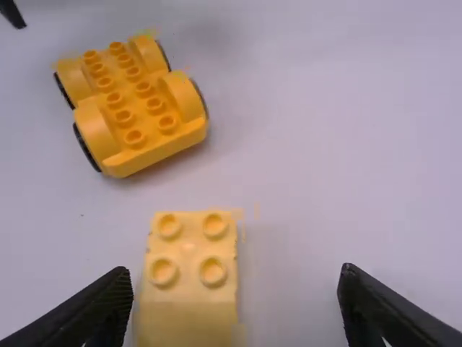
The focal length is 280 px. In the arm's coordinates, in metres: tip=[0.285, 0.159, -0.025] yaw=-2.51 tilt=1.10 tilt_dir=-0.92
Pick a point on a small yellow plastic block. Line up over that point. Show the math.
Small yellow plastic block: pixel (186, 296)
Spot straight below the gripper: (233, 280)
Gap right in the image: about -0.015 m
Gap up in the image: about -0.007 m
Image right, in the arm's axes = (cos(yaw), sin(yaw)) = (cos(-2.51), sin(-2.51)) = (-0.807, -0.590)
Image up, in the arm's axes = (-sin(yaw), cos(yaw)) = (0.590, -0.807)
Move = gap right * image right + gap up * image up = -0.015 * (-0.807, -0.590) + (-0.007) * (0.590, -0.807) = (0.008, 0.014) m
Target = tip + move = (0.285, 0.159) + (0.008, 0.014) = (0.293, 0.173) m
Length of the move = sqrt(0.008^2 + 0.014^2) = 0.016 m
Lined up before the move (within 0.02 m)? 0.016 < 0.02, so yes
